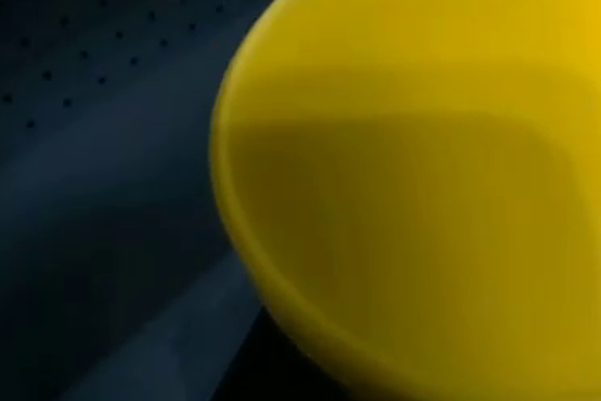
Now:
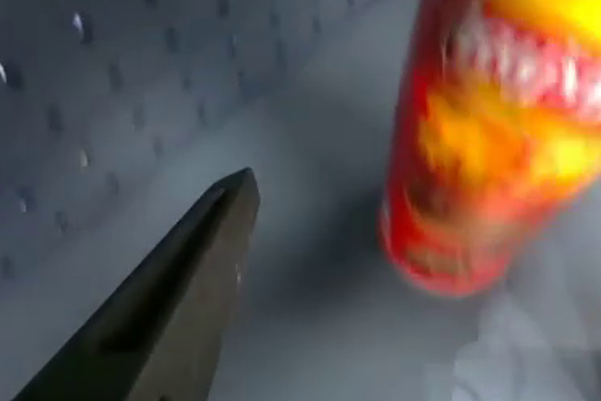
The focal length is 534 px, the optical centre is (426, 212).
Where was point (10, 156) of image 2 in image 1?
[115, 4]
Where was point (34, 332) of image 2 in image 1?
[115, 131]
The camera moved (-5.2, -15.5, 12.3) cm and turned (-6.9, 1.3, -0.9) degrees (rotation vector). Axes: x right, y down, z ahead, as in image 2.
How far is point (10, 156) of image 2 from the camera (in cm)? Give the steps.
Same point in image 1: (115, 4)
Lens distortion: small
Without the rotation = (115, 4) rotated by (6.9, -1.3, 0.9) degrees = (84, -83)
Shift in y = -83 - 156 = -239 px
Pixels from centre = -83 - 212 = -295 px
Depth = (focal length × move down - pixels from centre × move ahead) / shift = (534 × (-15.5) - (-295) × 12.3) / (-239) = (-8277 - (-3628.5)) / (-239) = -4648.5 / (-239) = 19.4 cm
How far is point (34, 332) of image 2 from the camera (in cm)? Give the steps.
Same point in image 1: (115, 131)
Lens distortion: small
Without the rotation = (115, 131) rotated by (6.9, -1.3, 0.9) degrees = (92, 57)
Shift in y = 57 - 332 = -275 px
Pixels from centre = 57 - 212 = -155 px
Depth = (focal length × move down - pixels from centre × move ahead) / shift = (534 × (-15.5) - (-155) × 12.3) / (-275) = (-8277 - (-1906.5)) / (-275) = -6370.5 / (-275) = 23.2 cm
